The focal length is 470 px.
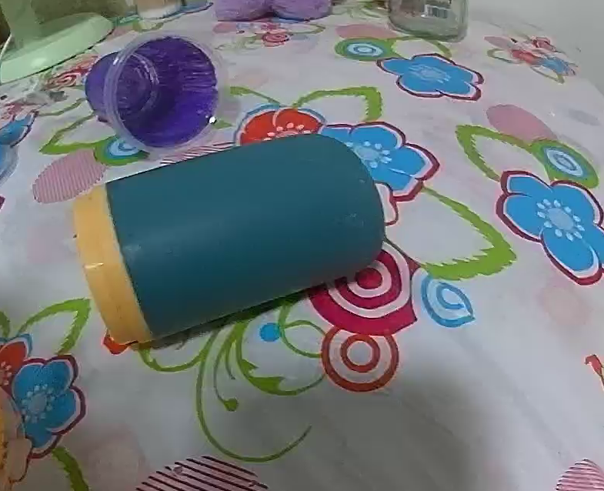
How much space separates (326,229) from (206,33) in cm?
36.5

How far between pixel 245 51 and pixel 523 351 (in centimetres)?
33.5

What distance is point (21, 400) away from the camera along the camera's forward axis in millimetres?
161

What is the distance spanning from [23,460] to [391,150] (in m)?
0.246

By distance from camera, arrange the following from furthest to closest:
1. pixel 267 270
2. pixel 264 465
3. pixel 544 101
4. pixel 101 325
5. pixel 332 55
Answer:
1. pixel 332 55
2. pixel 544 101
3. pixel 101 325
4. pixel 267 270
5. pixel 264 465

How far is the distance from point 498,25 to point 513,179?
1.102ft

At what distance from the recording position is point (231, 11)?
46.0 centimetres

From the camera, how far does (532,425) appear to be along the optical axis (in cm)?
15.4

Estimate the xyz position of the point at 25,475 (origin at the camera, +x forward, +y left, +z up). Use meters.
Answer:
(0.138, 0.102, -0.082)

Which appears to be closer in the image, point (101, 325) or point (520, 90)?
point (101, 325)

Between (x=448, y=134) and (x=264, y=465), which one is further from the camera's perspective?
(x=448, y=134)

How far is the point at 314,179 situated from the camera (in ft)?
0.562

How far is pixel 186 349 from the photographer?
0.586 ft

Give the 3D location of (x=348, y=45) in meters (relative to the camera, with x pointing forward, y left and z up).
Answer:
(0.403, -0.049, 0.182)

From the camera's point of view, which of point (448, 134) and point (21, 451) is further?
point (448, 134)

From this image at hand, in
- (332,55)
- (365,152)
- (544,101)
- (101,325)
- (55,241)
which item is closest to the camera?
(101,325)

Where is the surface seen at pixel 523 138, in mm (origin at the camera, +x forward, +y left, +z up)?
(295, -152, 80)

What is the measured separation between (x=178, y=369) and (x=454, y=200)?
0.163 meters

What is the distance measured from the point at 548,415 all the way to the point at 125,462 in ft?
0.527

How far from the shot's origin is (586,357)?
0.175m

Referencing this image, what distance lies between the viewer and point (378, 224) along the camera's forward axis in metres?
0.176

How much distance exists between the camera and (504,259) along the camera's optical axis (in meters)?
0.213

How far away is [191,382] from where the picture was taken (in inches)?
6.61
